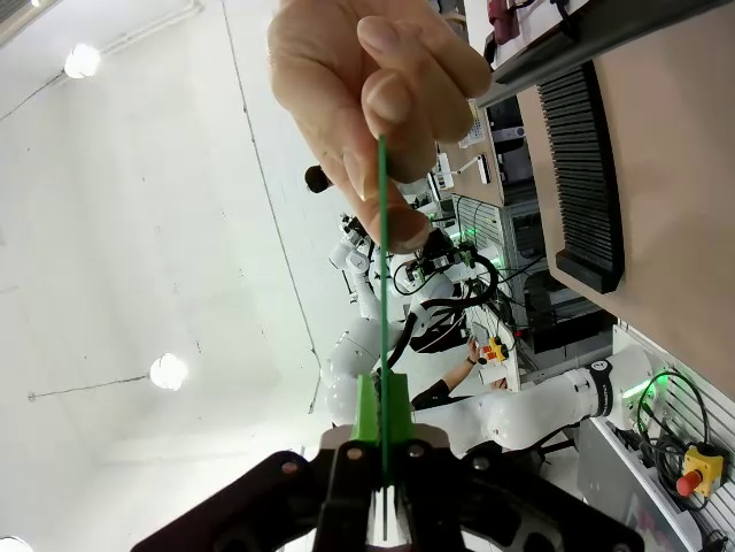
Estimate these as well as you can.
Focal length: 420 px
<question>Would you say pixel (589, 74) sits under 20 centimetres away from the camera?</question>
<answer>no</answer>
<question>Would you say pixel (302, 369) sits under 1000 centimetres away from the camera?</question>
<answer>yes</answer>
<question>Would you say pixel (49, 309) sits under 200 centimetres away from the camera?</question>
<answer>no</answer>
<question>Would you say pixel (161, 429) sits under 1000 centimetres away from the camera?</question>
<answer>yes</answer>
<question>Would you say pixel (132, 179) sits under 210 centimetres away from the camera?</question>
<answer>no</answer>
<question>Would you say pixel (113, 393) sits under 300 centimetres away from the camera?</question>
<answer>no</answer>
